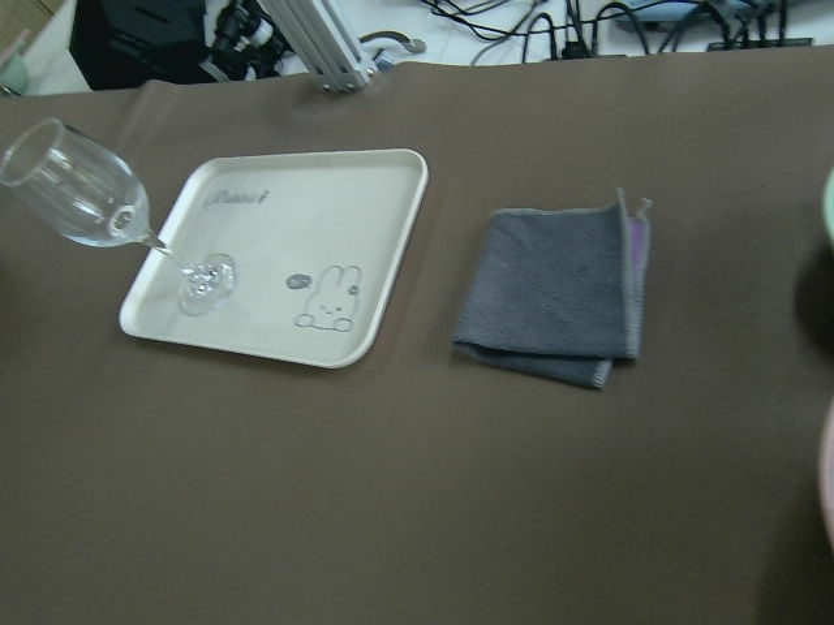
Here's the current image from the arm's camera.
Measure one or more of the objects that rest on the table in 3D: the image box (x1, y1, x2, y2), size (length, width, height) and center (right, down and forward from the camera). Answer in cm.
- gray cloth: [453, 202, 649, 388], [13.4, 12.2, 1.6], [10.0, -1.8, 43.5] cm

